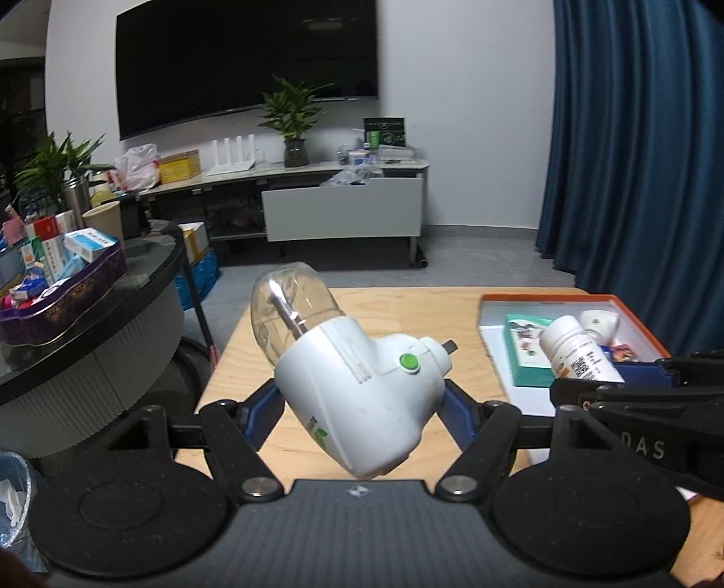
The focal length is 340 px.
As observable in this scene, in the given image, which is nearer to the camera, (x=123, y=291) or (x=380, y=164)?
(x=123, y=291)

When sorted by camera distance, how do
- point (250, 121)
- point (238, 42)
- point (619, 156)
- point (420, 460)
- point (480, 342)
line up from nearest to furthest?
point (420, 460) → point (480, 342) → point (619, 156) → point (238, 42) → point (250, 121)

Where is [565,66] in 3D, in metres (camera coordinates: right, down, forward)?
(0.932, -1.122, 1.041)

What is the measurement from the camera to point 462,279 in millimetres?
1367

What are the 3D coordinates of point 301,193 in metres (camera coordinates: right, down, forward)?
(-0.225, -0.426, 1.178)

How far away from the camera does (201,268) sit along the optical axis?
1.239 m

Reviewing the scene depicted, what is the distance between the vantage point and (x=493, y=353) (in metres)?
0.387

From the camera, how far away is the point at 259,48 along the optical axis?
1121 millimetres

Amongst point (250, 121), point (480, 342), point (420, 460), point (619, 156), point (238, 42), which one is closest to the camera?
point (420, 460)

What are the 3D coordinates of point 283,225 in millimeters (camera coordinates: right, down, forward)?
(-303, -322, 1239)

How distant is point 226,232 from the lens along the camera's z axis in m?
1.383

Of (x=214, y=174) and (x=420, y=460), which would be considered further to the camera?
(x=214, y=174)

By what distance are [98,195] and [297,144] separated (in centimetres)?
99.6

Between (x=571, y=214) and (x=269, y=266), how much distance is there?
1.416m

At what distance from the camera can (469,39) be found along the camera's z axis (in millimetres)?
1147

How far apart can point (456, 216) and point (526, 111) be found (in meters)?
0.693

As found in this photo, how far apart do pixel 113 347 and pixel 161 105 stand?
146.5 centimetres

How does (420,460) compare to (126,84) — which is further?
(126,84)

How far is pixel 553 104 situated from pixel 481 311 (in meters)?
1.576

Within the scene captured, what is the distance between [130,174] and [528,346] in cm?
165.0

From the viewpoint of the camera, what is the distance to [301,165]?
1.334 meters

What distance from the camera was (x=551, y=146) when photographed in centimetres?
132.8

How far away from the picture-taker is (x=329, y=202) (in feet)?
3.930
